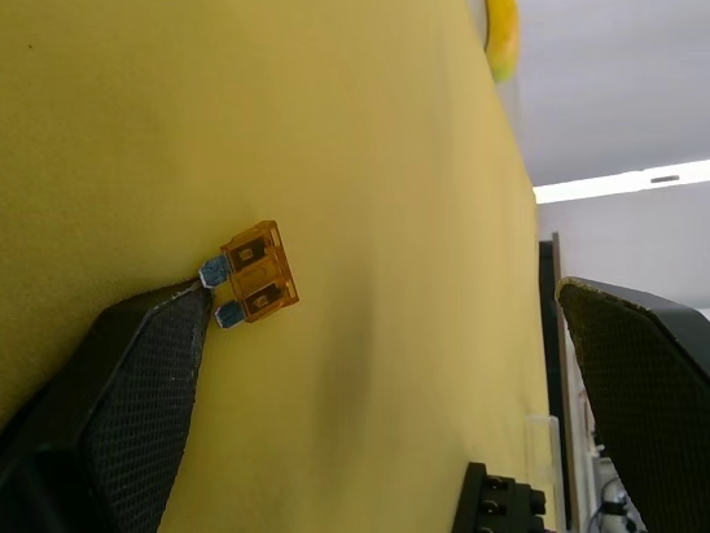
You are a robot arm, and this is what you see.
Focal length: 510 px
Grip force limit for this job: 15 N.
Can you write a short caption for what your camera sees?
A small translucent fuse with two metal blades rests on a broad plain surface beside a dark gripper finger.
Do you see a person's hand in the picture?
No, there isn't one.
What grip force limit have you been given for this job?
My grip force limit for this job is 15 N.
Based on this photo, what's the distance between the orange fuse at (257,274) and the spot at (113,419), in inches? Reply in plain English.
The direct distance between the orange fuse at (257,274) and the spot at (113,419) works out to 1.6 in.
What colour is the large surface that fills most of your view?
The large surface is yellow.
